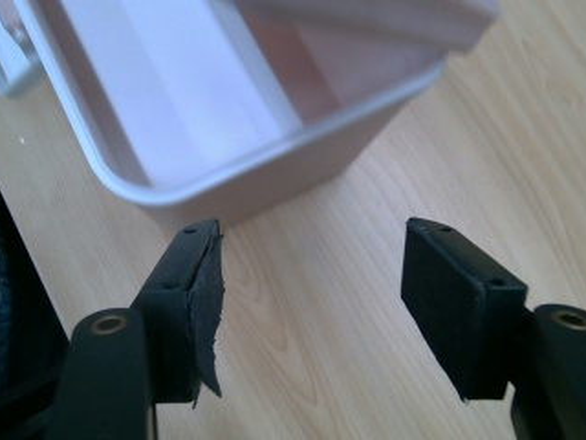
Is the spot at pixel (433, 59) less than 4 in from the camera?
No.

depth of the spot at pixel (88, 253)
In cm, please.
Approx. 25.8 cm.

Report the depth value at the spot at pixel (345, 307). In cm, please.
Approx. 27.5 cm.

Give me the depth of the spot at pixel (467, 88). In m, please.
Approx. 0.323 m.

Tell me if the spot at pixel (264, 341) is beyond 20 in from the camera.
No.

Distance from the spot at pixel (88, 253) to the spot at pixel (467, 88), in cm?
Approx. 31.0 cm.

